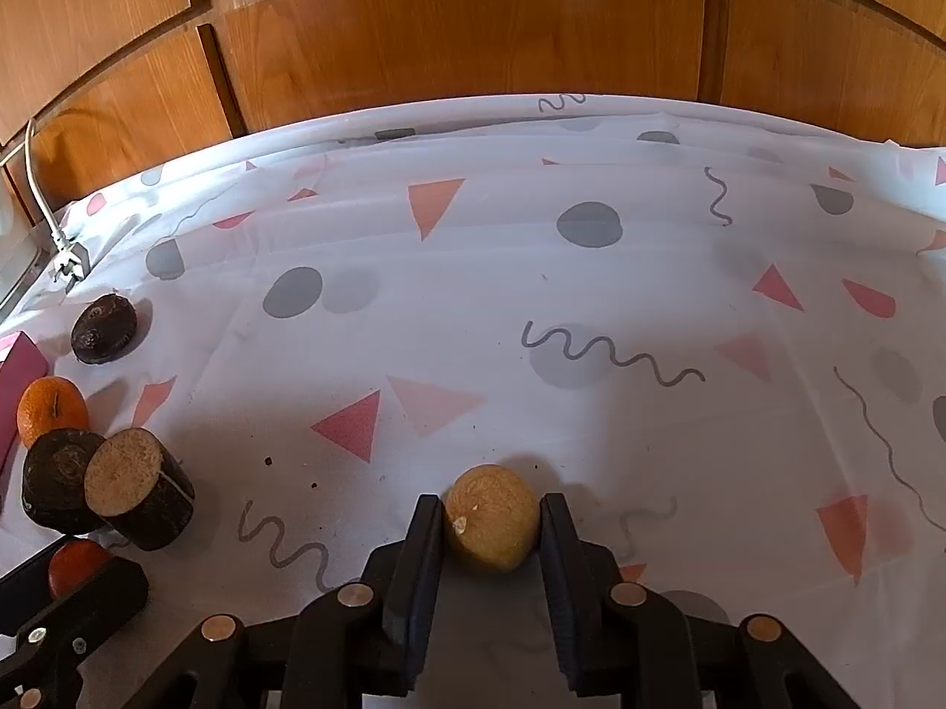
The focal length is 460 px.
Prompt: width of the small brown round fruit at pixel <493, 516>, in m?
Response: 0.024 metres.

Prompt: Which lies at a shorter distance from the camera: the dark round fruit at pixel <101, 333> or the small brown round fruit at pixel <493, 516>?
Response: The small brown round fruit.

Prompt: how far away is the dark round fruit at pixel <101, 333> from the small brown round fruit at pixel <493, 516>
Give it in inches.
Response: 8.6 inches.

